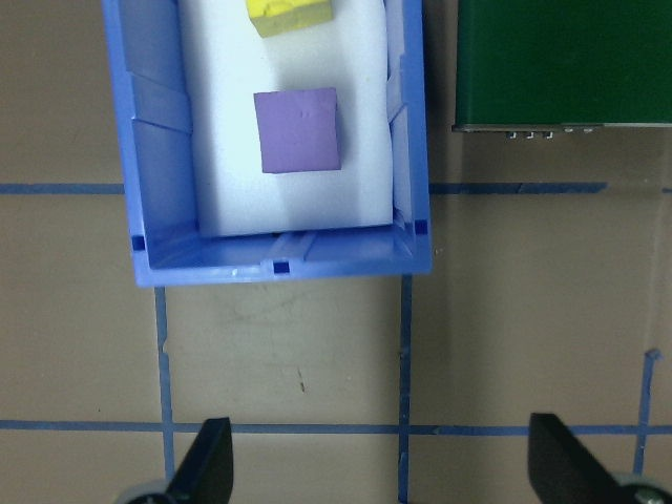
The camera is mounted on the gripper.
What gripper opening do I need for the purple block seen at (300, 129) in inches? Leave out the unit. Answer: 2.0
